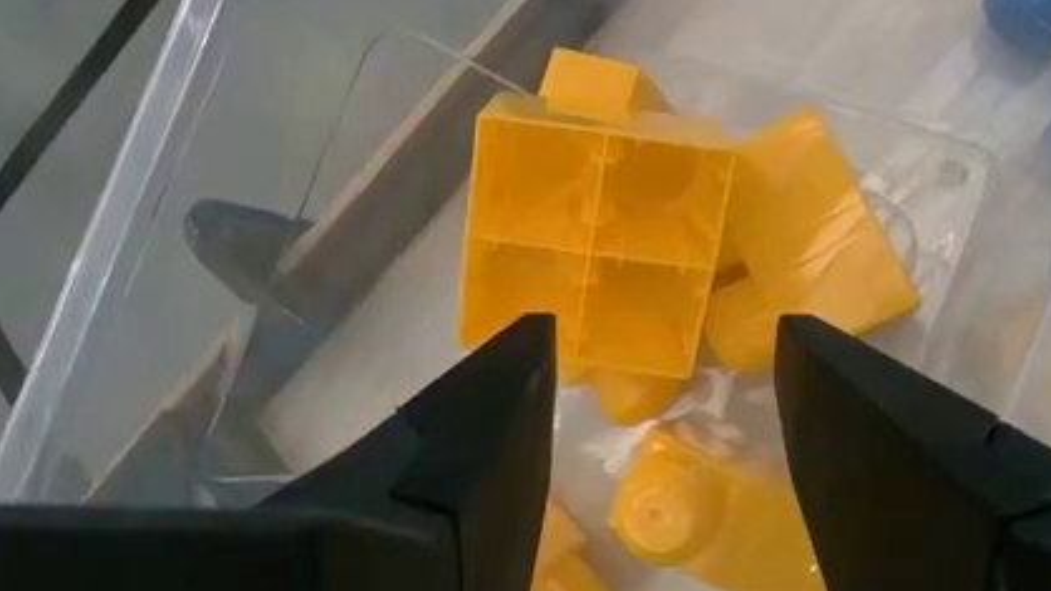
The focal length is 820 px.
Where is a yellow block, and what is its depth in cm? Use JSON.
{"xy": [707, 521], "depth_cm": 21.2}
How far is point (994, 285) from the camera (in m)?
0.244
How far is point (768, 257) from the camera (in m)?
0.233
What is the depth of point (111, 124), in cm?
157.3
